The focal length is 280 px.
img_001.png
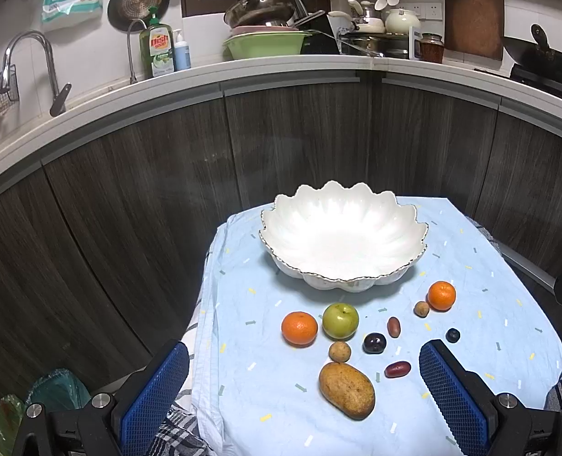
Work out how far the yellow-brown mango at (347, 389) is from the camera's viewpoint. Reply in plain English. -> Looking through the camera, the yellow-brown mango at (347, 389) is about 25 centimeters away.
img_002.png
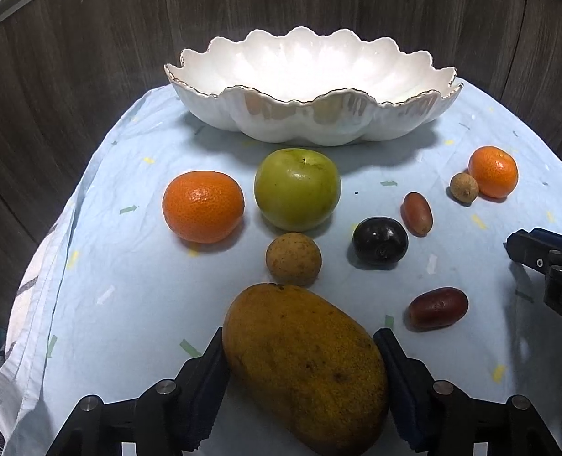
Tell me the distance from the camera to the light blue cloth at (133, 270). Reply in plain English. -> The camera sees the light blue cloth at (133, 270) at a depth of 15 centimeters.
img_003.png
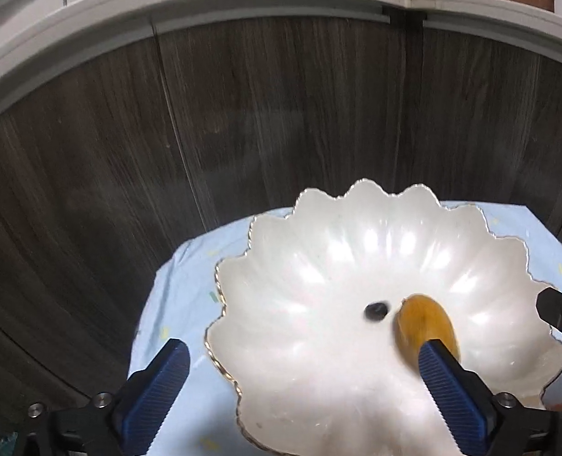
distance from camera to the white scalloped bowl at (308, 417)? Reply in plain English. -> Relative to the camera, the white scalloped bowl at (308, 417) sits at a depth of 16 centimeters.
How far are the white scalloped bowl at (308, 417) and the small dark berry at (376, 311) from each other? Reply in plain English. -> In the real scene, the white scalloped bowl at (308, 417) and the small dark berry at (376, 311) are separated by 11 centimeters, point to point.
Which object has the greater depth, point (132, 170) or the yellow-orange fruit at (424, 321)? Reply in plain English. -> Depth comparison of point (132, 170) and the yellow-orange fruit at (424, 321): the farther is point (132, 170).
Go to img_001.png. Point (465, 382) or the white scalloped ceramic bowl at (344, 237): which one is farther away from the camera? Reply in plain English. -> Given point (465, 382) and the white scalloped ceramic bowl at (344, 237), the farther one from the lens is the white scalloped ceramic bowl at (344, 237).
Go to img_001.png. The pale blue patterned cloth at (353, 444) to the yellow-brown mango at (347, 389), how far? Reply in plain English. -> Between the pale blue patterned cloth at (353, 444) and the yellow-brown mango at (347, 389), the distance is 6 centimeters.
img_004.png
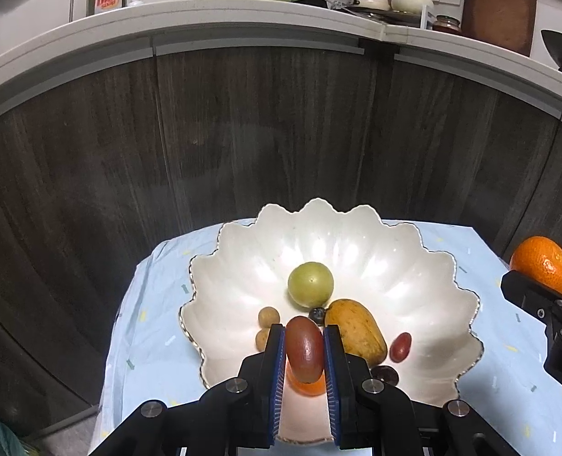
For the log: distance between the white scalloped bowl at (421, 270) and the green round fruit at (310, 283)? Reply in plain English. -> Measured point to point, the white scalloped bowl at (421, 270) and the green round fruit at (310, 283) are 14 centimeters apart.
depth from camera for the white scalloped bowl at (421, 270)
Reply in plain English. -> Looking through the camera, the white scalloped bowl at (421, 270) is about 29 centimeters away.
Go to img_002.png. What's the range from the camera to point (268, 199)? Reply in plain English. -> The camera depth at point (268, 199) is 14 centimeters.
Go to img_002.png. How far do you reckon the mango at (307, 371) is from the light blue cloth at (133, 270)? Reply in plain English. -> The Euclidean distance from the mango at (307, 371) to the light blue cloth at (133, 270) measures 12 centimeters.
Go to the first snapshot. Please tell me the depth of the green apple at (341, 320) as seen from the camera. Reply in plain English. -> The z-distance from the camera to the green apple at (341, 320) is 33 centimeters.
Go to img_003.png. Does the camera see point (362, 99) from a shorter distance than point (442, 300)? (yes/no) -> no
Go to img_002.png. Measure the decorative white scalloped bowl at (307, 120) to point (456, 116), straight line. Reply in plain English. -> The decorative white scalloped bowl at (307, 120) and point (456, 116) are 24 centimeters apart.
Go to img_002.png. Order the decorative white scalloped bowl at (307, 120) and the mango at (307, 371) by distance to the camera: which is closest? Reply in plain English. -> For the decorative white scalloped bowl at (307, 120) versus the mango at (307, 371), closer to the camera is the mango.
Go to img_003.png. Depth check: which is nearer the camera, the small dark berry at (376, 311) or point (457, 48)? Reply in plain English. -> Looking at the small dark berry at (376, 311) and point (457, 48), what sits nearer the lens is the small dark berry at (376, 311).
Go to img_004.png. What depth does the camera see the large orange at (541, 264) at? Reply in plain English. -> The image puts the large orange at (541, 264) at a depth of 10 centimeters.
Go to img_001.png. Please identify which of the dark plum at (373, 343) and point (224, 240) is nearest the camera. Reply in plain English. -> In the depth comparison of the dark plum at (373, 343) and point (224, 240), the closer one is the dark plum at (373, 343).
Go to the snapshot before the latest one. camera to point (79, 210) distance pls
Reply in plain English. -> Along the camera's viewing axis, point (79, 210) is 28 centimeters out.
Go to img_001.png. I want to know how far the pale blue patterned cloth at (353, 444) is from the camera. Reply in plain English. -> The distance between the lens and the pale blue patterned cloth at (353, 444) is 22 centimeters.
